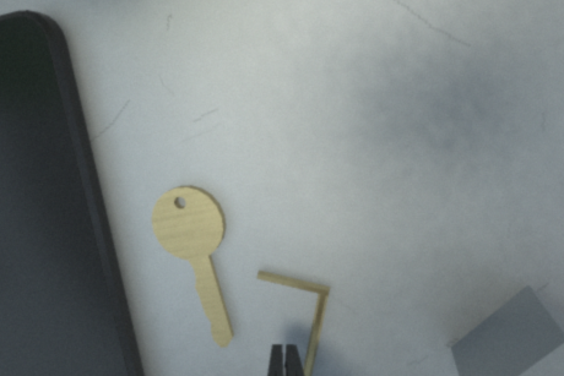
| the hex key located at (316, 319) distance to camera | 14.2 centimetres |
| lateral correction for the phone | left |
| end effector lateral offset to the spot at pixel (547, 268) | right 7.1 centimetres |
